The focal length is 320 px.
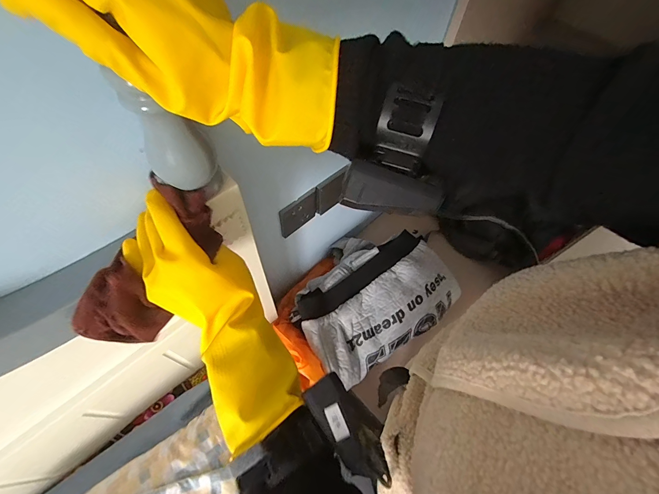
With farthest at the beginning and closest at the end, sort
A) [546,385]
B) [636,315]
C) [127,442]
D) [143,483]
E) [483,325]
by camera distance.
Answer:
[127,442] > [143,483] > [483,325] > [636,315] > [546,385]

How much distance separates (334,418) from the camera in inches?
10.35

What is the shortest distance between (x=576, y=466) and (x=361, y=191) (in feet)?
0.62

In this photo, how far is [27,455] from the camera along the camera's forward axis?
19.03 inches

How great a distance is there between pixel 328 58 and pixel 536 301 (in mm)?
223

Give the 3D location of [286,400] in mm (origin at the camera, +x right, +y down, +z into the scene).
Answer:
(-36, 130, 269)

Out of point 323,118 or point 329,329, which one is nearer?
point 323,118

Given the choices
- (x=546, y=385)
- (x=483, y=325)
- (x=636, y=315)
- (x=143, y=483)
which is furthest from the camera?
(x=143, y=483)

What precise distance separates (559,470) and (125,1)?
327mm

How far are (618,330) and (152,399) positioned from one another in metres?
0.75

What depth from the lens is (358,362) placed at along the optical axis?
0.74 metres

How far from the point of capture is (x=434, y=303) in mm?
754

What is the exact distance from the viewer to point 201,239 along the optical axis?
1.039ft

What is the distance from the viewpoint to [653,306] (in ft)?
0.59

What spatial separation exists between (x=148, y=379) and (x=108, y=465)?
0.18 metres

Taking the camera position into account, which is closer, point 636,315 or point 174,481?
point 636,315

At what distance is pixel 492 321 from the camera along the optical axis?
0.838 feet

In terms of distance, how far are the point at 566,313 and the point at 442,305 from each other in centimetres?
57.2

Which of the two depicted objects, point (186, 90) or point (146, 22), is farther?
point (186, 90)

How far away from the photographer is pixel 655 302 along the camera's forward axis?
17.7cm

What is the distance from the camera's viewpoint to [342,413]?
265 mm

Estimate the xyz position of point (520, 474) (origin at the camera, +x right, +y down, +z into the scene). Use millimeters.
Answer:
(103, 122, 171)

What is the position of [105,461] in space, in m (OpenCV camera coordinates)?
(-0.417, 0.400, 0.593)
